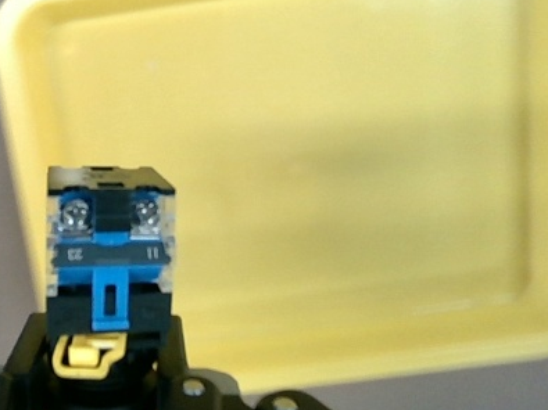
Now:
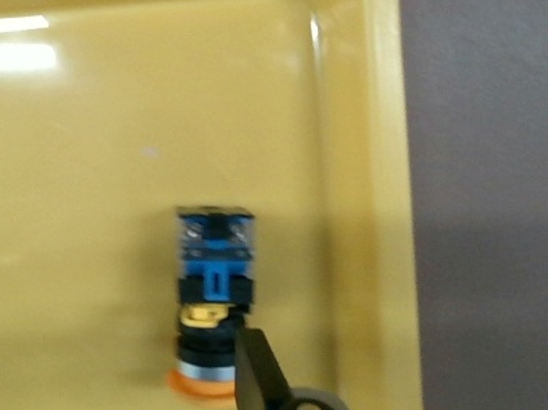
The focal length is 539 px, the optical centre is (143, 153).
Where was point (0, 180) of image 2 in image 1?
[286, 112]
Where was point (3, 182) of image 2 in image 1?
[288, 113]
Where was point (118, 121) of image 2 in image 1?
[374, 62]
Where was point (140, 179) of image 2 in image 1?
[390, 104]
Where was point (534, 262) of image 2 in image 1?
out of view
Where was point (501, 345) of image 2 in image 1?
out of view
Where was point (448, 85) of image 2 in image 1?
out of view
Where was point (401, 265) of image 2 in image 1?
out of view
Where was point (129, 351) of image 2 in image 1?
[379, 227]
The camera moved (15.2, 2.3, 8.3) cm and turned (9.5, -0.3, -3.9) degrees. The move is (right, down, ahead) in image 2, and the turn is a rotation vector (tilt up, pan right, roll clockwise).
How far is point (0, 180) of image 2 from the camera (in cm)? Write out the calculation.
Match in image 1: (286, 112)
Lens distortion: small
Corrected for the turn = (286, 112) rotated by (-9.5, 0.3, 3.9) degrees = (289, 212)
Disparity in x = 289 - 0 = 289 px
Pixels from centre = 289 - 143 = 146 px
Depth = (focal length × move right - pixels from centre × move ahead) / disparity = (539 × 15.2 - 146 × 8.3) / 289 = (8192.8 - 1211.8) / 289 = 6981 / 289 = 24.2 cm
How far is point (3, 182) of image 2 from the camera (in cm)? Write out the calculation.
Match in image 1: (288, 113)
Lens distortion: small
Corrected for the turn = (288, 113) rotated by (-9.5, 0.3, 3.9) degrees = (291, 213)
Disparity in x = 291 - 3 = 288 px
Pixels from centre = 291 - 143 = 148 px
Depth = (focal length × move right - pixels from centre × move ahead) / disparity = (539 × 15.2 - 148 × 8.3) / 288 = (8192.8 - 1228.4) / 288 = 6964.4 / 288 = 24.2 cm
